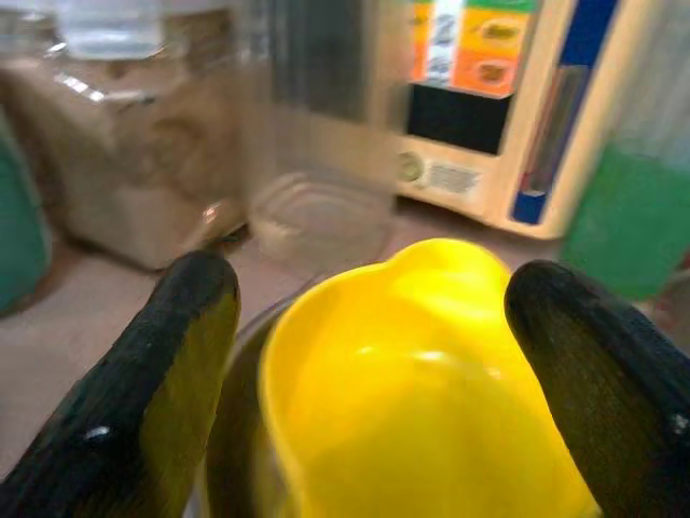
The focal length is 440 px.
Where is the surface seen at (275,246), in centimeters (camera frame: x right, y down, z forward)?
(-4.4, -0.7, 26.5)

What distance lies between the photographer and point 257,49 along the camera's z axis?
0.650 feet

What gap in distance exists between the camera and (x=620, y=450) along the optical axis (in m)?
0.07

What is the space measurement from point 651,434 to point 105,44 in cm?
22.1

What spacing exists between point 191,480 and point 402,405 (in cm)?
11.6

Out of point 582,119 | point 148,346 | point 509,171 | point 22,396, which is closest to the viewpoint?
point 148,346

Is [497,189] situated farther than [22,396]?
Yes

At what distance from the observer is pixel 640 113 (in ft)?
0.67

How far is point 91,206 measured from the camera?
0.754 ft

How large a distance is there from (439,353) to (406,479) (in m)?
0.05

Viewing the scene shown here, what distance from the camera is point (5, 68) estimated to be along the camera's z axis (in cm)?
19.8

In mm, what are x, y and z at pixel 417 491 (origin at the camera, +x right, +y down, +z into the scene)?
(25, 83, 154)

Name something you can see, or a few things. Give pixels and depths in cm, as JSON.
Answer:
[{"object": "yellow cup", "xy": [421, 399], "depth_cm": 17.7}]

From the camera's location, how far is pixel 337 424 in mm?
168

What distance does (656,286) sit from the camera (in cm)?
24.9

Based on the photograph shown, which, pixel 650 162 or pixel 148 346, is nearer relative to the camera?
pixel 148 346

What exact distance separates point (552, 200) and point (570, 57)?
0.247 feet

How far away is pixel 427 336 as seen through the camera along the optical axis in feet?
0.61
